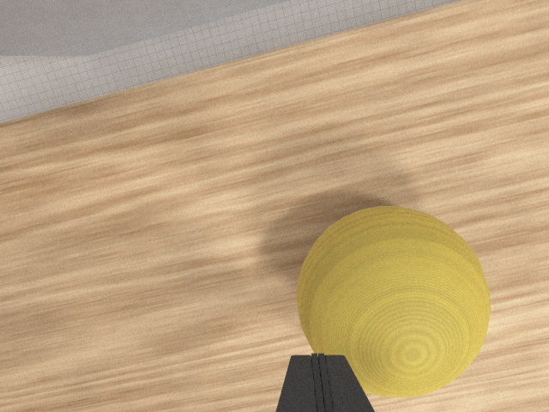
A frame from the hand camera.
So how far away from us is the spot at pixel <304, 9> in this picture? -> ~0.874 m
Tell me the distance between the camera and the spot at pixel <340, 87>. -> ~0.175 m
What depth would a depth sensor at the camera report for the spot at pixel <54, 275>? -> ~0.203 m
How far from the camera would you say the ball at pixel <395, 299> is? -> ~0.133 m
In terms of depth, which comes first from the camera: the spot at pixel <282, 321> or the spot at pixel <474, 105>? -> The spot at pixel <474, 105>
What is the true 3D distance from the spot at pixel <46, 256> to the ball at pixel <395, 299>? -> ~0.150 m
